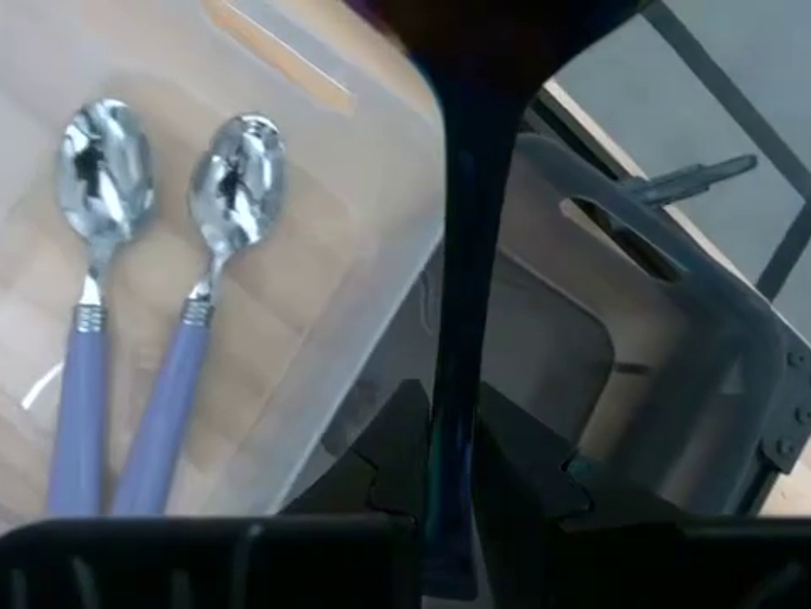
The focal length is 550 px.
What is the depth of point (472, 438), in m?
0.091
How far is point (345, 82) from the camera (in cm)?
24.7
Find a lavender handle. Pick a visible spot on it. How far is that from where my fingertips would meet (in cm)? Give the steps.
Where the fingertips would meet: pixel (454, 400), depth ~ 10.9 cm
Lavender handle: pixel (141, 498), depth ~ 20.6 cm
Ahead = object depth - fingertip depth = 20.6 - 10.9 = 9.7 cm
Right of the fingertips ~ -10.9 cm
Down from the fingertips ~ 5.3 cm
Distance = sqrt(ahead**2 + right**2 + down**2) = sqrt(9.7**2 + (-10.9)**2 + 5.3**2) = 15.5 cm
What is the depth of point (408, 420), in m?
0.086
